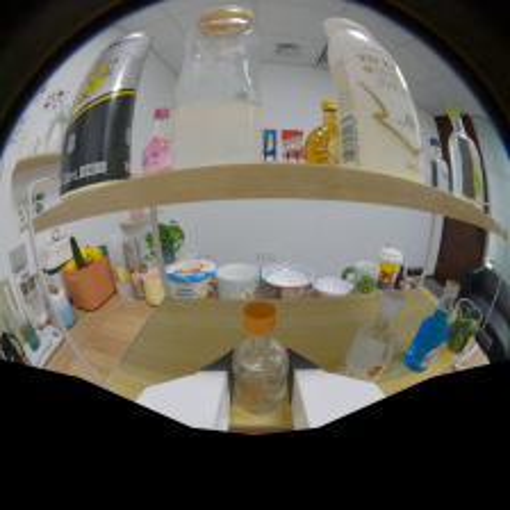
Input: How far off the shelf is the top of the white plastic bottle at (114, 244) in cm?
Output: 5.7
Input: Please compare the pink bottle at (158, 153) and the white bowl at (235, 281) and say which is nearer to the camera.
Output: pink bottle
